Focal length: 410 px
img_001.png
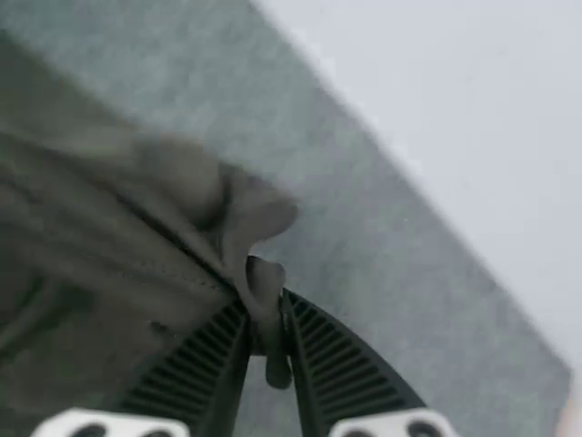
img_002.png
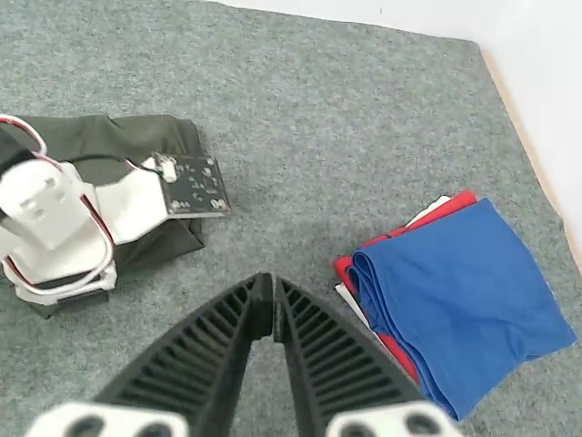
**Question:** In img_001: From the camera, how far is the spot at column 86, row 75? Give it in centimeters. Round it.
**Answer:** about 24 cm

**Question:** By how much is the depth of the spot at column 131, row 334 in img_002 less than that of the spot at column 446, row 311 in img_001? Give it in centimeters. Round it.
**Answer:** 8 cm

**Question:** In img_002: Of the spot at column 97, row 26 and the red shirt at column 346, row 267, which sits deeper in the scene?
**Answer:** the spot at column 97, row 26

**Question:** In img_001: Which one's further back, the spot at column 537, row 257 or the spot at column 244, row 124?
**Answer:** the spot at column 537, row 257

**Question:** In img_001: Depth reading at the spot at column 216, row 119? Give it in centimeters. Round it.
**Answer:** about 28 cm

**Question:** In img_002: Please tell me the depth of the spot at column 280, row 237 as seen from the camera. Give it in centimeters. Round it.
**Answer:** about 38 cm

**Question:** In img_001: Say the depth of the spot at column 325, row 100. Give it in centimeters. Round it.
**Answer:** about 34 cm

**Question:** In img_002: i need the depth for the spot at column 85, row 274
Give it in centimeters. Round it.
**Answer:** about 22 cm

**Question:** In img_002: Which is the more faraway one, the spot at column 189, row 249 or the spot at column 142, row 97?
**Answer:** the spot at column 142, row 97

